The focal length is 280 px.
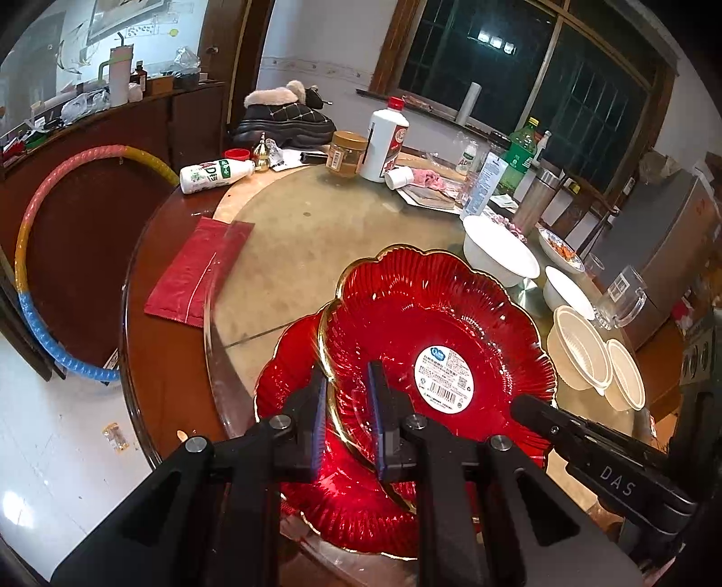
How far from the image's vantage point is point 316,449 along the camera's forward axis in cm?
7.1

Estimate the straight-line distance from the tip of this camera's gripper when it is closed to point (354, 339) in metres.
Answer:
0.020

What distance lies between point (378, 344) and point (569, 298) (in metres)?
0.485

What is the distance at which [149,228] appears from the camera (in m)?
0.337

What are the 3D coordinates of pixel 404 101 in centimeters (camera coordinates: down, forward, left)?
(-113.7, 132.0, -33.8)

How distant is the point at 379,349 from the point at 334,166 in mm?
453

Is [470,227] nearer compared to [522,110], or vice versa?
[470,227]

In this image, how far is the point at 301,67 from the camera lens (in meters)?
1.328

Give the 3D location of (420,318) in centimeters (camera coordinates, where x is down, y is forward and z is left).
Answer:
(1.5, 17.5, -4.7)

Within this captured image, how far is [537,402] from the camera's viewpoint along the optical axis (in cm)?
12.9

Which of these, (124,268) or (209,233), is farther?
(124,268)

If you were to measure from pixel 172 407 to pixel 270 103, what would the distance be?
619mm

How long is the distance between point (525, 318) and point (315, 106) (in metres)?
0.680

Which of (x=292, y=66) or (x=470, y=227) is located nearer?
(x=470, y=227)

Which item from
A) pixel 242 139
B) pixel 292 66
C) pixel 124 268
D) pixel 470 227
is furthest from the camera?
pixel 292 66

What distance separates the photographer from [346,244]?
410mm

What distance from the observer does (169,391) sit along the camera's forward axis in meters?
0.206

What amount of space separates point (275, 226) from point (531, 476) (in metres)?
0.403

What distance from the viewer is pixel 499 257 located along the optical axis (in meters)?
0.437

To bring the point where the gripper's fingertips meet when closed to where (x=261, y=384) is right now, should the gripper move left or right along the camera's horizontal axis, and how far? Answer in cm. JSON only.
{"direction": "left", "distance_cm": 5.3}

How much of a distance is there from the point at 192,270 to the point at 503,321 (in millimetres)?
316

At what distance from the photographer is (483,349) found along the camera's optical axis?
173 mm

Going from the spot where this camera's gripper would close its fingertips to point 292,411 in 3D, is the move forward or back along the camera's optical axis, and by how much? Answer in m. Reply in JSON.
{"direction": "back", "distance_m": 0.044}

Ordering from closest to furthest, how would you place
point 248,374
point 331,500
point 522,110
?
point 331,500 < point 248,374 < point 522,110

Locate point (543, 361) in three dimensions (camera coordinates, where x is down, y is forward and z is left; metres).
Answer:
(0.044, 0.150, -0.132)

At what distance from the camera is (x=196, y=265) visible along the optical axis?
0.291 metres

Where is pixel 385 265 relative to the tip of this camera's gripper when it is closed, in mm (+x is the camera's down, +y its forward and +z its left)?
(-53, 39, -24)
